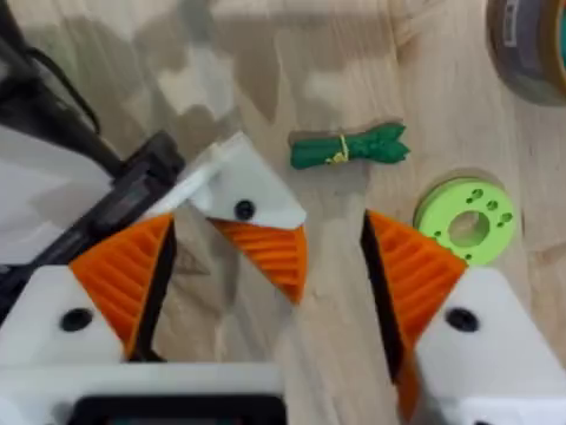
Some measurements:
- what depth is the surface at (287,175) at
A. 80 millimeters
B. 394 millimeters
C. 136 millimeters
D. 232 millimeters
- B
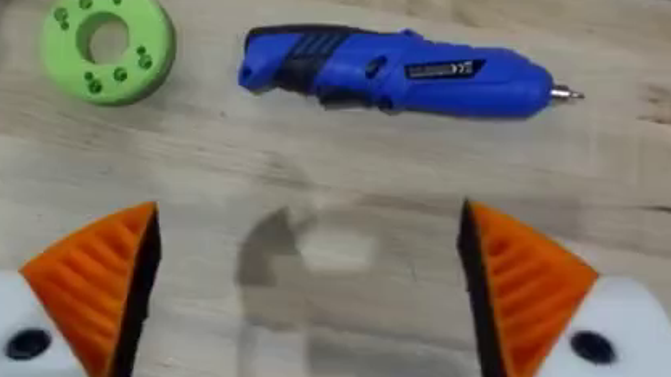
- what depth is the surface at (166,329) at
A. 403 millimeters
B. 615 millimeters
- A
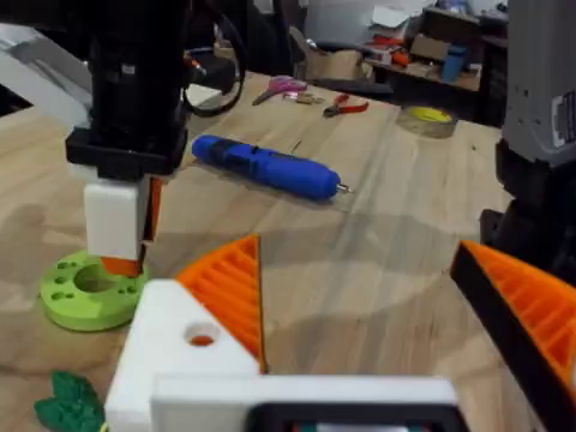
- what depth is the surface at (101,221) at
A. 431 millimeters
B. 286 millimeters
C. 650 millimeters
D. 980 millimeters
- B
